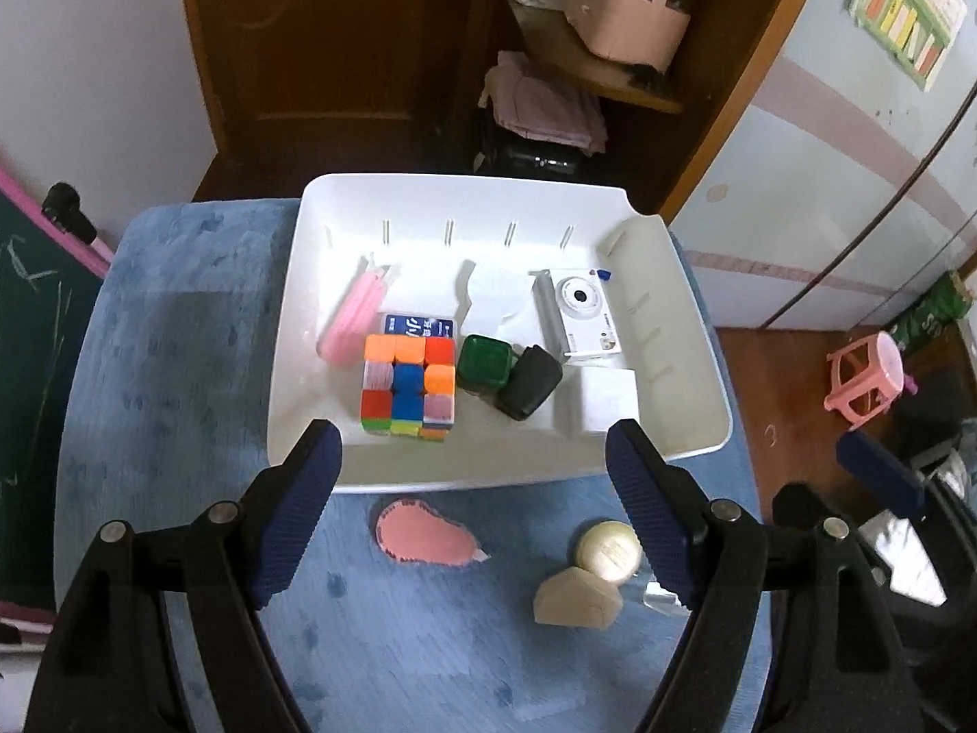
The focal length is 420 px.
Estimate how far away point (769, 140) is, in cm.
59.1
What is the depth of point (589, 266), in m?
0.415
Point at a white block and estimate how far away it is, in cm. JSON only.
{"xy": [599, 402], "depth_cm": 31.0}
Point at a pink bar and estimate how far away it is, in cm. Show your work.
Pixel: (356, 316)
Edges: (333, 366), (375, 269)
Size in the image = sqrt((375 - 333)^2 + (366 - 269)^2) = 106 px
True size ≈ 8.8 cm
Distance from the camera = focal length * true size / size in the image = 420 * 8.8 / 106 = 34.9 cm
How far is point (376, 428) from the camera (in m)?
0.239
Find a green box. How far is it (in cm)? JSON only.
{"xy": [484, 364], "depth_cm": 30.1}
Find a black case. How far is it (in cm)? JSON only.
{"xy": [530, 383], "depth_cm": 31.7}
